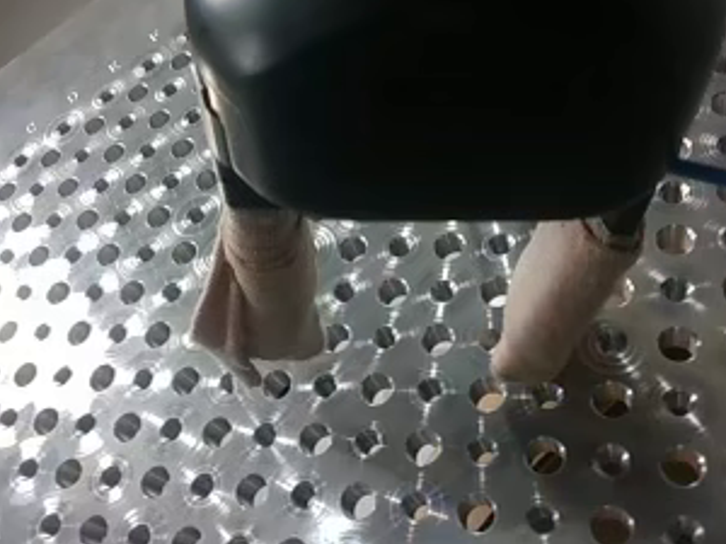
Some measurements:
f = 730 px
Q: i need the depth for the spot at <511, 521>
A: About 15.7 cm.
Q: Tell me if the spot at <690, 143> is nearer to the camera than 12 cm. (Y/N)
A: N.
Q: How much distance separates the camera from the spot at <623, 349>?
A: Somewhere near 16.9 cm.
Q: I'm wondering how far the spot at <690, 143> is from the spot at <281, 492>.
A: The distance is about 13.7 cm.
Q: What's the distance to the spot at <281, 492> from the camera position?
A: Estimated at 17.7 cm.
